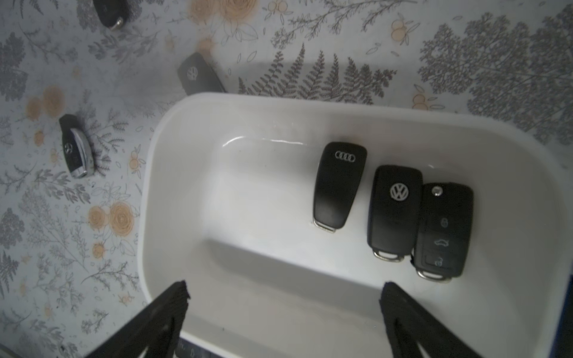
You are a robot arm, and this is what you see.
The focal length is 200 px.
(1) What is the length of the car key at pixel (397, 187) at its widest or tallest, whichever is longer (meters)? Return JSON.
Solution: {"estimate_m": 0.072}
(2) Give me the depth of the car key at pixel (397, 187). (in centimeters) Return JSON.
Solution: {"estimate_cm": 14.8}
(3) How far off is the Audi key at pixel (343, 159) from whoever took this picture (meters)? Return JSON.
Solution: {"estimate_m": 0.157}
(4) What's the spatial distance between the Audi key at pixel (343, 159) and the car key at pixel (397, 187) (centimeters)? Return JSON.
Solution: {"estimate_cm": 4.3}
